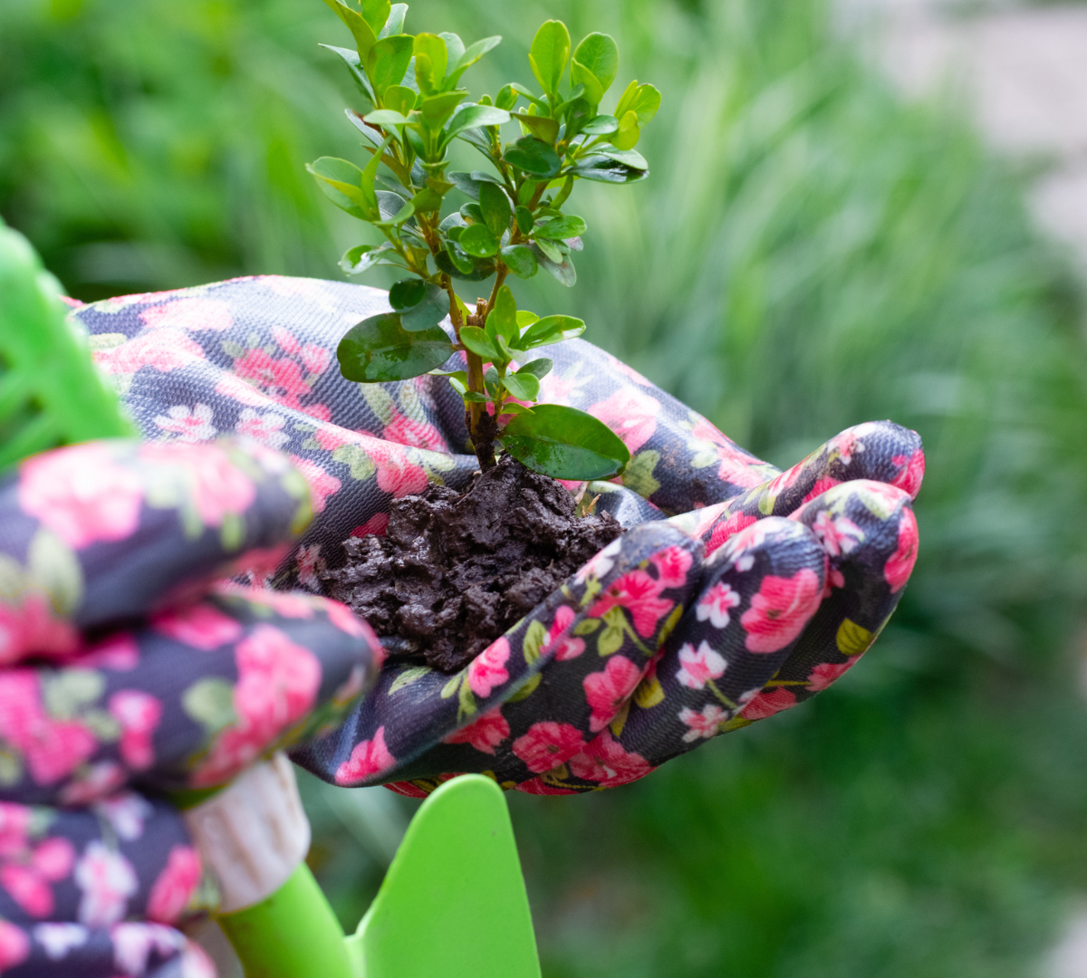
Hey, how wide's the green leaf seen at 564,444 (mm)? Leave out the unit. 13
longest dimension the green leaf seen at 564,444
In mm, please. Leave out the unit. 23
